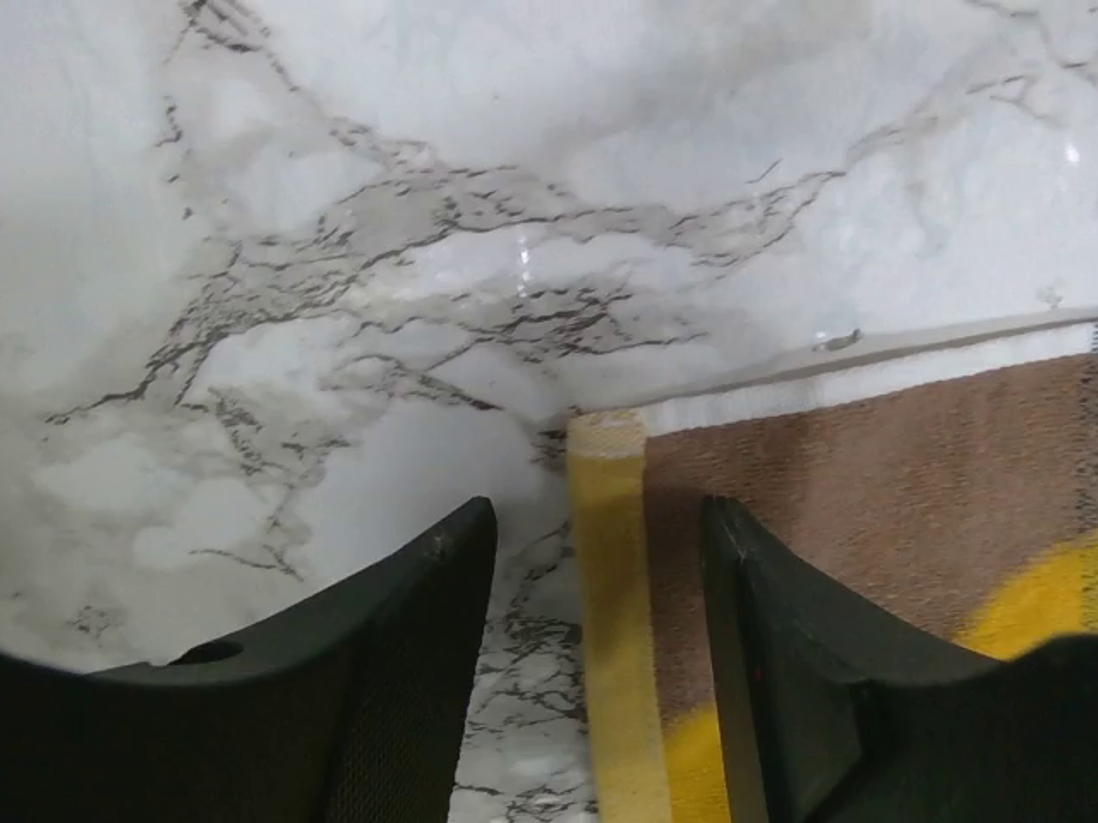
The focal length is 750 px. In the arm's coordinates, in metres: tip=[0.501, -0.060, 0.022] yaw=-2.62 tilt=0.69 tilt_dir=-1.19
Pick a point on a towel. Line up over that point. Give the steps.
Towel: at (1083, 475)
Going straight down, the gripper lands at: (594, 507)
Gap right in the image ≈ 0.111 m
Gap up in the image ≈ 0.002 m
Image right, in the arm's axes = (cos(yaw), sin(yaw)) = (cos(-2.62), sin(-2.62)) = (-0.867, -0.498)
Image up, in the arm's axes = (-sin(yaw), cos(yaw)) = (0.498, -0.867)
Move = gap right × image right + gap up × image up = 0.111 × (-0.867, -0.498) + 0.002 × (0.498, -0.867) = (-0.095, -0.057) m
Target = tip + move = (0.501, -0.060) + (-0.095, -0.057) = (0.406, -0.117) m
Distance to move = √((-0.095)² + (-0.057)²) = 0.111 m
Lined up already (within 0.02 m)? 0.111 ≥ 0.02, so no
